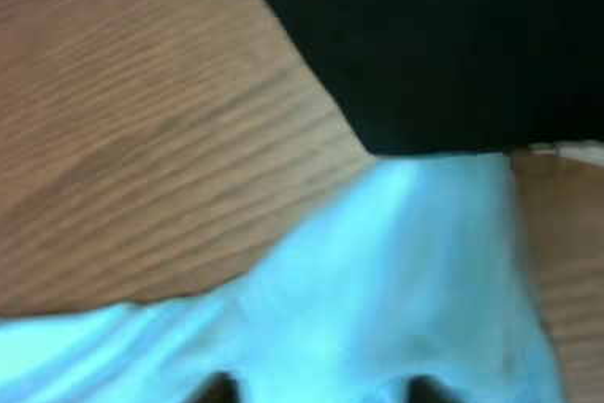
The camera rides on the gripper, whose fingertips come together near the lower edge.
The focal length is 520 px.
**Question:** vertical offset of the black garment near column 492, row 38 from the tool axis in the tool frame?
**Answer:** up: 2.4 inches

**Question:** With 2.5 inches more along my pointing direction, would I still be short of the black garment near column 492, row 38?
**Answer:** no

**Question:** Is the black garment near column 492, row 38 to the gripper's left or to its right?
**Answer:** right

